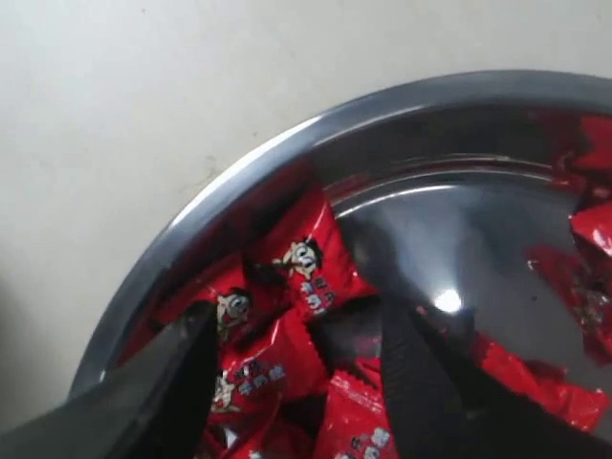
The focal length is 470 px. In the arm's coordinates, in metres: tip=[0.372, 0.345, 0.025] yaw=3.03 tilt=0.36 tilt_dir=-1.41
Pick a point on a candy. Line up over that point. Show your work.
Candy: pixel (304, 249)
Where the gripper would land: (309, 313)
Offset right in the picture: about -0.002 m
Offset up in the picture: about 0.019 m
Picture right, in the arm's axes = (cos(yaw), sin(yaw)) = (cos(3.03), sin(3.03)) = (-0.994, 0.111)
Picture up, in the arm's axes = (-sin(yaw), cos(yaw)) = (-0.111, -0.994)
Move = offset right * picture right + offset up * picture up = -0.002 * (-0.994, 0.111) + 0.019 * (-0.111, -0.994) = (0.000, -0.019) m
Target = tip + move = (0.372, 0.345) + (0.000, -0.019) = (0.372, 0.326) m
Distance to move = sqrt(0.000^2 + (-0.019)^2) = 0.019 m
Already lined up (within 0.02 m)? 0.019 < 0.02, so yes
